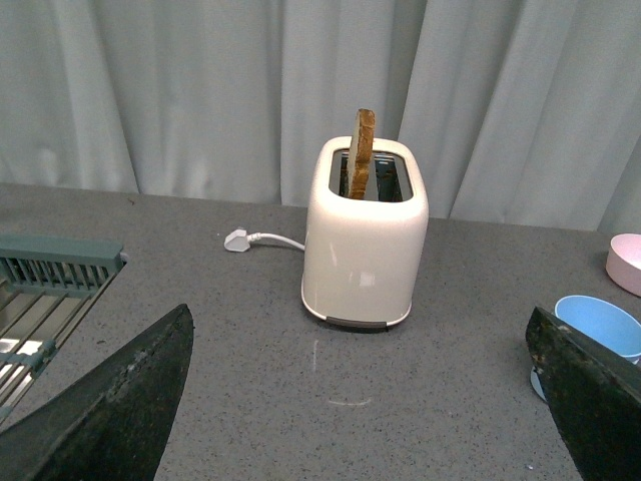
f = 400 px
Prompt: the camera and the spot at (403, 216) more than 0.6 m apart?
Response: no

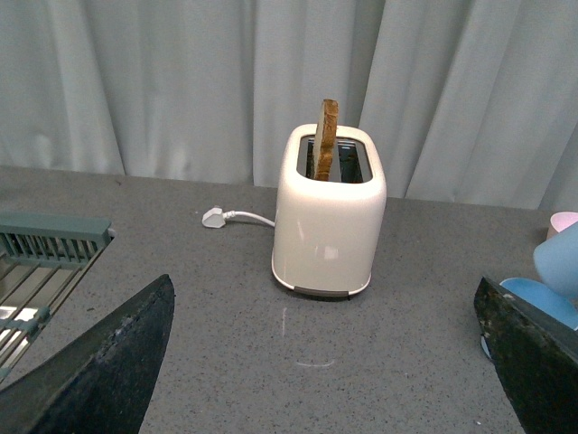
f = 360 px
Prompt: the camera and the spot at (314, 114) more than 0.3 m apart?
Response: yes

